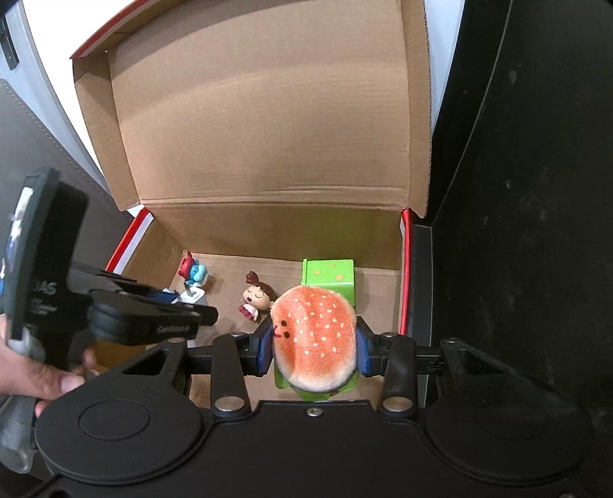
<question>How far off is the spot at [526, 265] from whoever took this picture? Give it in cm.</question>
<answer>The estimated depth of the spot at [526, 265] from the camera is 12.2 cm.</answer>
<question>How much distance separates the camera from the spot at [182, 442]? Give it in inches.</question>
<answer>From the lens, the spot at [182, 442] is about 1.6 in away.</answer>
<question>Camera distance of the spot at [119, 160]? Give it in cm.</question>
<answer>The spot at [119, 160] is at a depth of 26.0 cm.</answer>
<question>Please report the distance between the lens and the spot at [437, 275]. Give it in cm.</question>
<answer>The distance between the lens and the spot at [437, 275] is 28.3 cm.</answer>
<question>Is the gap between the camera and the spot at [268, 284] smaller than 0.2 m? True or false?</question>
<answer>false</answer>
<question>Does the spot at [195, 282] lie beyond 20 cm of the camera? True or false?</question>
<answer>true</answer>
